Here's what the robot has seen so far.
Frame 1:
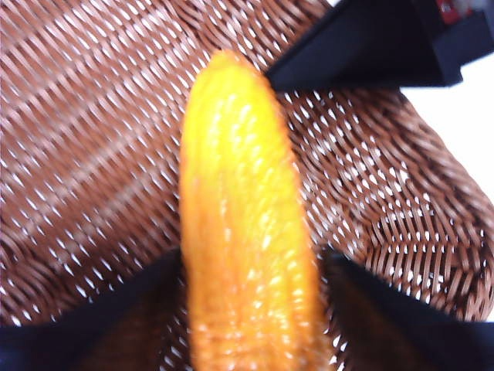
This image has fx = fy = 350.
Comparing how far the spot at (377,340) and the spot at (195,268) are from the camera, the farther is the spot at (195,268).
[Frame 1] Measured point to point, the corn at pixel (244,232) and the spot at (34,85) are 12.9 centimeters apart.
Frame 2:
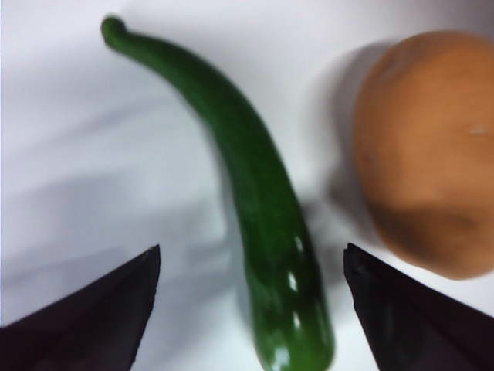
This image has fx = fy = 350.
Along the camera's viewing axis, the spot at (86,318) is 8.3 centimeters out.
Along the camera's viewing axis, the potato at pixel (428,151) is 11.2 centimeters out.
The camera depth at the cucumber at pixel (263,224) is 12.9 centimeters.
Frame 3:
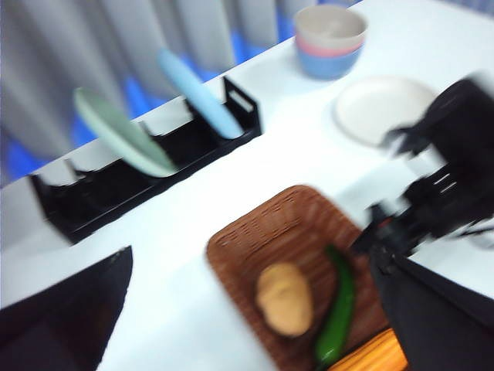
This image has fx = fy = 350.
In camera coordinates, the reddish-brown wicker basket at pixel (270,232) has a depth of 54.0 centimeters.
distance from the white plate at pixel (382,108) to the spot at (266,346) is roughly 52.1 centimeters
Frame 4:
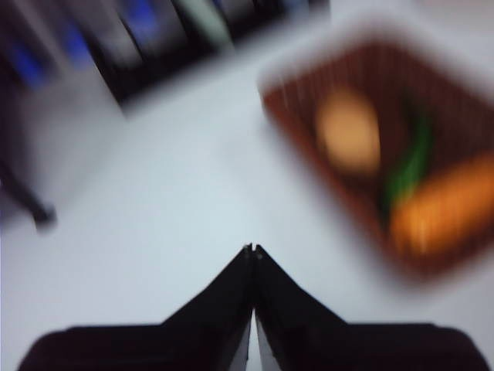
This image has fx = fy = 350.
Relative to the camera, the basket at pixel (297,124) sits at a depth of 38.0 centimeters.
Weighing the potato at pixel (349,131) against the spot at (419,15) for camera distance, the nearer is the potato at pixel (349,131).
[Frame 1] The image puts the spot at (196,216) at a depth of 11.3 centimeters.
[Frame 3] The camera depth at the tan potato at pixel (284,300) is 42.0 centimeters.
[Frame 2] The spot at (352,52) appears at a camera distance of 17.1 centimeters.
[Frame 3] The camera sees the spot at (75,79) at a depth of 66.1 centimeters.
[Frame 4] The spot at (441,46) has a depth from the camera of 50.8 centimeters.
